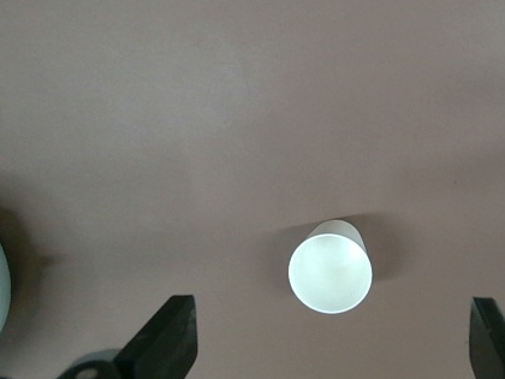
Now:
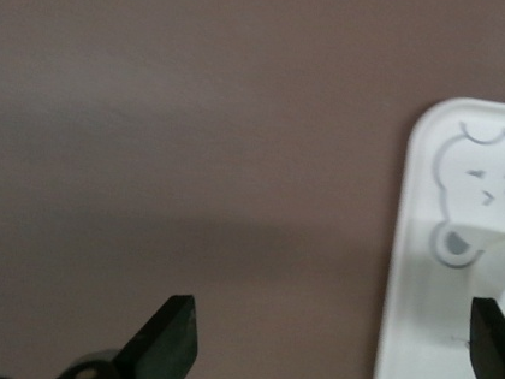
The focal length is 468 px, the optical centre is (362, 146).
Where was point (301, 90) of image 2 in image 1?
out of view
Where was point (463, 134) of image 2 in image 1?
out of view
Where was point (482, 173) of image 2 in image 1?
out of view
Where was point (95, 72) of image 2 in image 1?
[340, 1]
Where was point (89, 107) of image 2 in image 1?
[343, 23]
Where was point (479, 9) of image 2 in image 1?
out of view
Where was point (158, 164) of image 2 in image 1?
[393, 43]
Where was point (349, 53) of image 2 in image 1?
out of view
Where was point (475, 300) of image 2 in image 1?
on the gripper
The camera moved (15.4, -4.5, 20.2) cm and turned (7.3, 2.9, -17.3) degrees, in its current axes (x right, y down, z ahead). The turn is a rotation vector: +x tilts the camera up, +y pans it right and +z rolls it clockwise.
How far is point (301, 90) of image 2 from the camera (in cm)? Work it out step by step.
Match in image 1: out of view, so can't triangulate
Depth by eye ≈ 28.8 cm
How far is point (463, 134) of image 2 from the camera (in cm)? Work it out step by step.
Match in image 1: out of view, so can't triangulate
Depth by eye ≈ 28.6 cm
